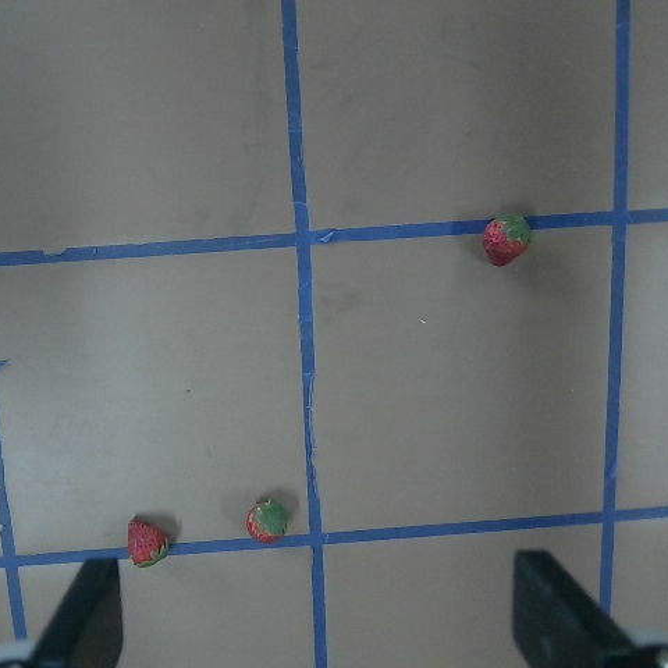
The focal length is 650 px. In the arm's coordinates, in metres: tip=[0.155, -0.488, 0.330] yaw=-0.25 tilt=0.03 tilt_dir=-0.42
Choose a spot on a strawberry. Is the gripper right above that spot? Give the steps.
Strawberry: at (507, 233)
Spot straight below the gripper: (269, 364)
Gap right in the picture ≈ 0.166 m
Gap up in the picture ≈ 0.092 m
Picture right, in the arm's axes = (cos(yaw), sin(yaw)) = (cos(-0.25), sin(-0.25)) = (0.969, -0.247)
Picture up, in the arm's axes = (-sin(yaw), cos(yaw)) = (0.247, 0.969)
Move = gap right × picture right + gap up × picture up = 0.166 × (0.969, -0.247) + 0.092 × (0.247, 0.969) = (0.184, 0.048) m
Target = tip + move = (0.155, -0.488) + (0.184, 0.048) = (0.339, -0.440) m
Length of the move = √(0.184² + 0.048²) = 0.190 m
Lined up (within 0.02 m)? 0.190 ≥ 0.02, so no
